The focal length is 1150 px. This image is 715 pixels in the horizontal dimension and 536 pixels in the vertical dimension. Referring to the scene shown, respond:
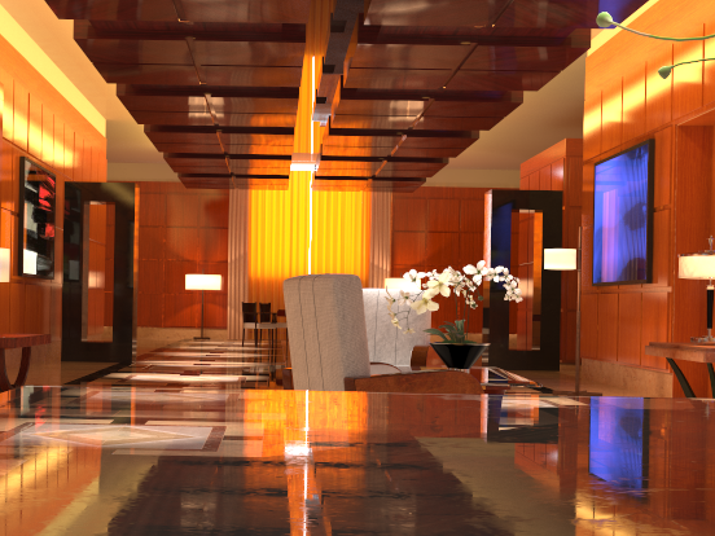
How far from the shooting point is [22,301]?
45.6 ft

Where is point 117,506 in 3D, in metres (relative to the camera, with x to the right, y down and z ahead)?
(-0.11, 0.11, 0.51)

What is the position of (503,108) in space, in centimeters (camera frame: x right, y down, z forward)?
(175, -193, 1417)

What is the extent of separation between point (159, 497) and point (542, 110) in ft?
64.0

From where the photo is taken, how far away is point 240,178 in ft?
72.8

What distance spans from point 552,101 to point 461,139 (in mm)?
2673

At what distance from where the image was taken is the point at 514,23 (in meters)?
10.0

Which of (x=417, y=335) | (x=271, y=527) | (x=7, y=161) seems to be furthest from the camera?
(x=7, y=161)

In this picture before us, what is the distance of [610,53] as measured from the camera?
13586mm

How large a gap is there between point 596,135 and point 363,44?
14.0 feet

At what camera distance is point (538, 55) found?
11228 millimetres

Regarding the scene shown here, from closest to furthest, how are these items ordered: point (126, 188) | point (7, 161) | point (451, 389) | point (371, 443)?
point (371, 443) → point (451, 389) → point (7, 161) → point (126, 188)

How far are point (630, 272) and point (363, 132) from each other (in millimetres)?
5416

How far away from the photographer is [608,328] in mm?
13278

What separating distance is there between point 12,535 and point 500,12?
9.66 m

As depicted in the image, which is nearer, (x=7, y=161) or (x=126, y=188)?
(x=7, y=161)

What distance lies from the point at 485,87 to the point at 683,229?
2.82 meters

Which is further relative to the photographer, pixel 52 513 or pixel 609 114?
pixel 609 114

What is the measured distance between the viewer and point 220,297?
89.5 ft

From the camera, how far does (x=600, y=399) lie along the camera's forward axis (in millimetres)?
1225

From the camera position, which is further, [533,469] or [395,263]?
[395,263]

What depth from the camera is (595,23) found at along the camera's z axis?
1002 centimetres

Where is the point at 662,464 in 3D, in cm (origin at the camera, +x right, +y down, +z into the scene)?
(19, 12, 71)
